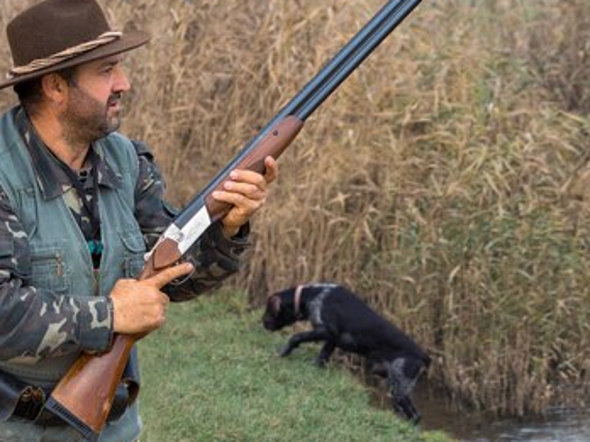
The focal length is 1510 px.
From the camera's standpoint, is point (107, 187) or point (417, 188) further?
point (417, 188)

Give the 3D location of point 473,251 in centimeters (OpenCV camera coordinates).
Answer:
(94, 16, 797)

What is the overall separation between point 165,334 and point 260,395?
1.29m

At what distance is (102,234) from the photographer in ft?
10.1

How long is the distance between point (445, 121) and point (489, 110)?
0.88 ft

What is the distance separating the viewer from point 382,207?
853 cm

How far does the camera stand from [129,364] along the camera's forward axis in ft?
10.4

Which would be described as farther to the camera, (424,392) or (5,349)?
(424,392)

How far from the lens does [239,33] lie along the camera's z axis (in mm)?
9780

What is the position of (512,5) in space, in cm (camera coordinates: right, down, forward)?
(171, -169, 1190)

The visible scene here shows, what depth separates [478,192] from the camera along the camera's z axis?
320 inches

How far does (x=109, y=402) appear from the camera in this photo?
3000 mm

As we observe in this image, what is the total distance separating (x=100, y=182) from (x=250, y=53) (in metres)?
6.48

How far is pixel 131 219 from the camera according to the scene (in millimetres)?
3183

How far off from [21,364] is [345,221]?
5583 mm

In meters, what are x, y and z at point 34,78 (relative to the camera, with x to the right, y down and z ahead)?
(-0.53, -0.29, 3.04)

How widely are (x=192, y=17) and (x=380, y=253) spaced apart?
229 cm

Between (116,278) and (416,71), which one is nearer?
(116,278)

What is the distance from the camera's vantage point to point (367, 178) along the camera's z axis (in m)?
8.55

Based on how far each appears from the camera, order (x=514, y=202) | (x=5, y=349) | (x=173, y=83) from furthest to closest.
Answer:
(x=173, y=83), (x=514, y=202), (x=5, y=349)

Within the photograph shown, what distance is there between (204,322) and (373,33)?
17.3 ft

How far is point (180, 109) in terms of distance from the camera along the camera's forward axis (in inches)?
367

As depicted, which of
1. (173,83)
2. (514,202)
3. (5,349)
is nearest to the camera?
(5,349)
